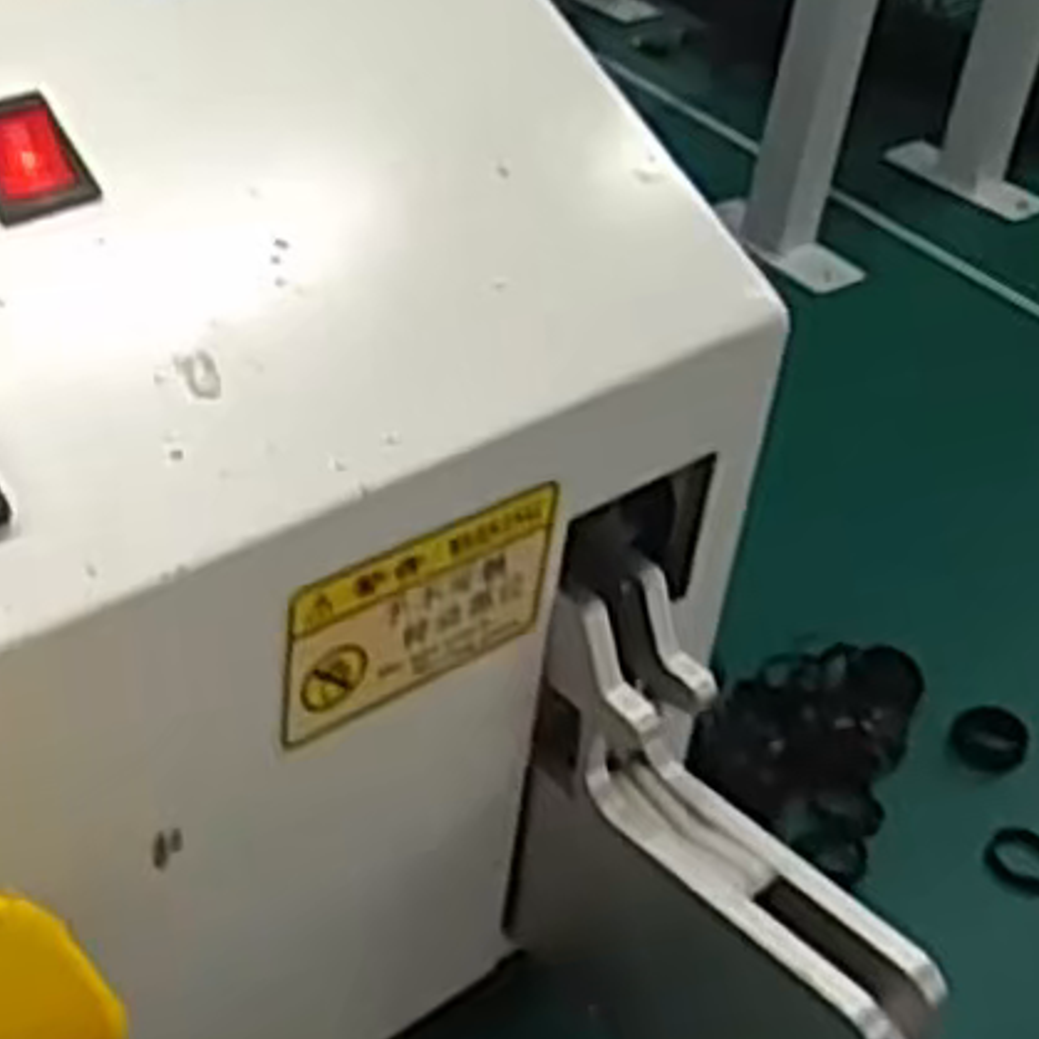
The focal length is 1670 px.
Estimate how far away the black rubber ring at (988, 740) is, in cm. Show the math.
Edge pixels: (947, 738), (1031, 738)
Physical span ≈ 3.3 cm
Span in pixels = 1031 − 947 = 84 px
Depth = focal length × physical span / span in pixels = 1670 × 3.3 / 84 = 65.6 cm
